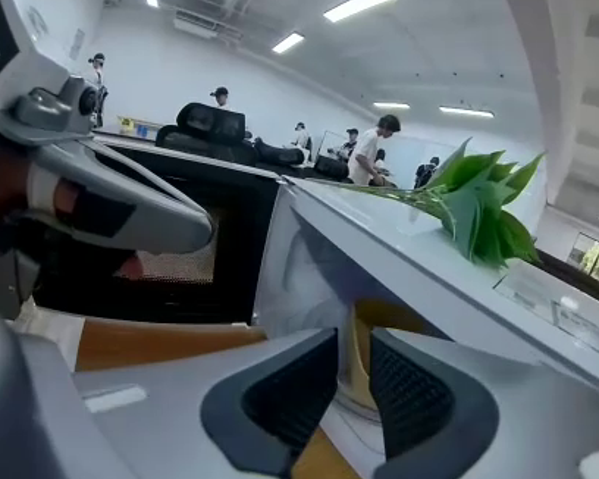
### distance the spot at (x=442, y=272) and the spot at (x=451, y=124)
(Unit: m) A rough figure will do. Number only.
5.4

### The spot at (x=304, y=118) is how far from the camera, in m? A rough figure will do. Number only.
4.8

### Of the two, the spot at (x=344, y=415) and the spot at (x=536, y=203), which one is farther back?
spot at (x=536, y=203)

